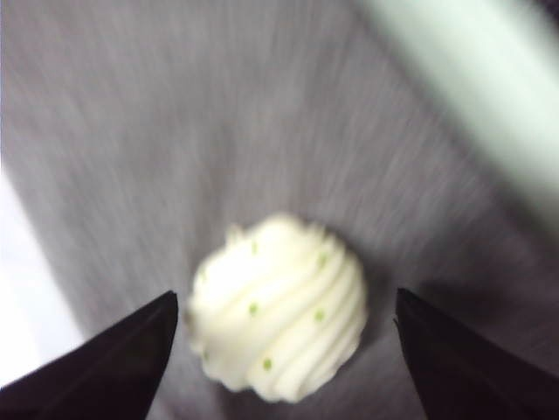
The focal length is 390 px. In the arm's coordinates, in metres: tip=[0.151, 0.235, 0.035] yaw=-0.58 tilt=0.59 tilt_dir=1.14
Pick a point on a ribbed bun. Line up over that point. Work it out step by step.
Ribbed bun: at (278, 306)
Going straight down, the gripper lands at: (289, 303)
Error right in the picture ≈ -0.002 m
Error up in the picture ≈ 0.000 m
Picture right, in the arm's axes = (cos(yaw), sin(yaw)) = (cos(-0.58), sin(-0.58)) = (0.836, -0.548)
Picture up, in the arm's axes = (-sin(yaw), cos(yaw)) = (0.548, 0.836)
Move = error right × picture right + error up × picture up = -0.002 × (0.836, -0.548) + 0.000 × (0.548, 0.836) = (-0.002, 0.001) m
Target = tip + move = (0.151, 0.235) + (-0.002, 0.001) = (0.149, 0.236) m
Distance to move = √((-0.002)² + 0.001²) = 0.002 m
Lined up before moving (within 0.02 m)? 0.002 < 0.02, so yes
